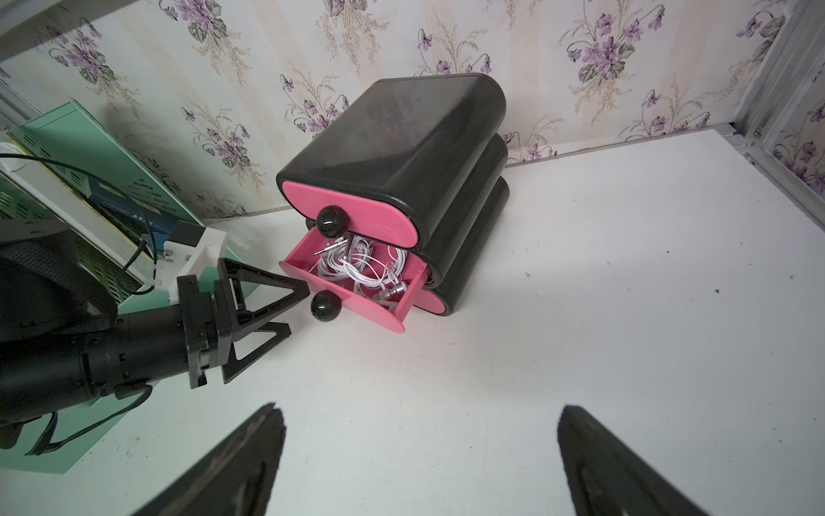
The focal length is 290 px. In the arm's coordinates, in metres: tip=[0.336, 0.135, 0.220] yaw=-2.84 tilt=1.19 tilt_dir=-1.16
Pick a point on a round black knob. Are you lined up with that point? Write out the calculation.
Round black knob: at (333, 219)
Where the gripper would land if lowered straight down: (482, 487)
Offset right in the image ≈ -0.096 m
Offset up in the image ≈ 0.179 m
Image right, in the arm's axes = (cos(yaw), sin(yaw)) = (cos(-2.84), sin(-2.84)) = (-0.955, -0.297)
Image up, in the arm's axes = (-sin(yaw), cos(yaw)) = (0.297, -0.955)
Move = offset right · image right + offset up · image up = -0.096 · (-0.955, -0.297) + 0.179 · (0.297, -0.955) = (0.145, -0.142) m
Target = tip + move = (0.336, 0.135) + (0.145, -0.142) = (0.481, -0.007) m
Length of the move = √(0.145² + (-0.142)²) = 0.203 m
Lined up (within 0.02 m)? 0.203 ≥ 0.02, so no
